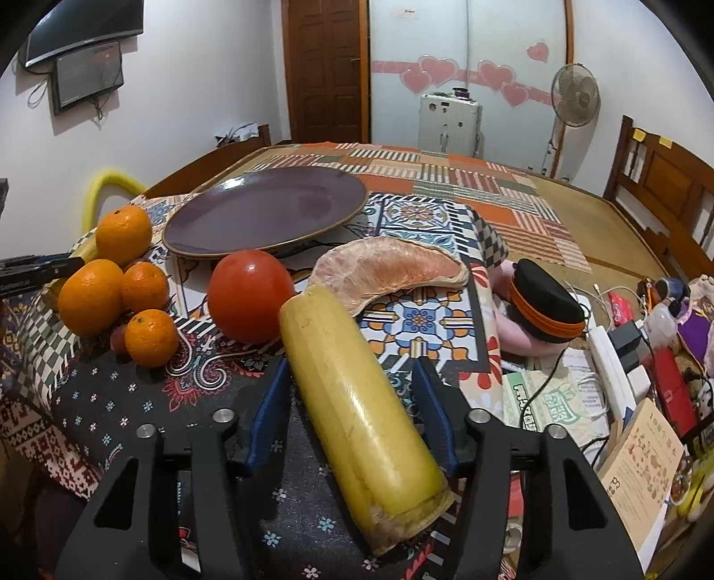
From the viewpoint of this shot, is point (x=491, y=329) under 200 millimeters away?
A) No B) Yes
B)
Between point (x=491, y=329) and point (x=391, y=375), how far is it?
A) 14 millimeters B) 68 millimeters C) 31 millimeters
B)
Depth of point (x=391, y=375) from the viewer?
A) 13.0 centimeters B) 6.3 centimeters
A)
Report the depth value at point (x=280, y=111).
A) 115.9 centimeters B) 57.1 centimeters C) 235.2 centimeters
C)
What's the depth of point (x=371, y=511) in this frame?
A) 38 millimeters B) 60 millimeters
B)
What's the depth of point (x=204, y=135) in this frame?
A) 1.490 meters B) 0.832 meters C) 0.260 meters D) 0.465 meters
A)
